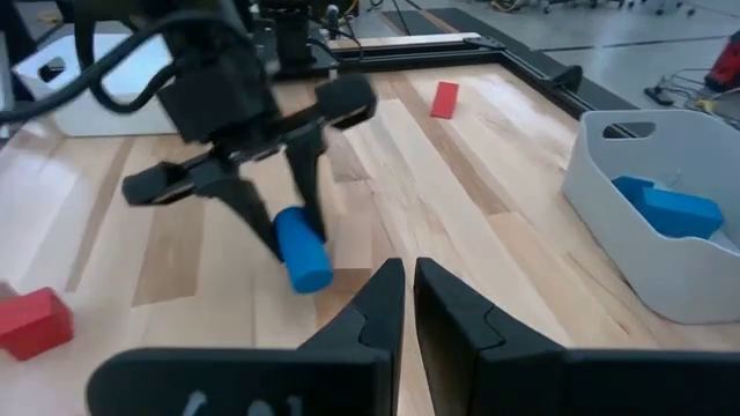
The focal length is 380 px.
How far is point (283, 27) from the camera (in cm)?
56.3
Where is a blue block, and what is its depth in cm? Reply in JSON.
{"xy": [685, 215], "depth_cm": 33.0}
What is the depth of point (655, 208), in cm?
33.7
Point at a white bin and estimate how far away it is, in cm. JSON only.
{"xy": [679, 270], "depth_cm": 25.8}
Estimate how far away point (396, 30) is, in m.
3.198
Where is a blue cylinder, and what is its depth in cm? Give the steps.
Pixel: (302, 246)
Endpoints: (288, 208), (316, 290)
Size in pixels = sqrt((316 - 288)**2 + (290 - 208)**2) = 87 px
Real size ~ 6.6 cm
Depth = focal length * real size / size in pixels = 380 * 6.6 / 87 = 28.8 cm
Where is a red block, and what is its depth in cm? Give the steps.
Pixel: (35, 313)
Endpoints: (25, 296), (42, 351)
Size in pixels = sqrt((42 - 25)**2 + (351 - 296)**2) = 58 px
Real size ~ 3.8 cm
Depth = focal length * real size / size in pixels = 380 * 3.8 / 58 = 24.9 cm
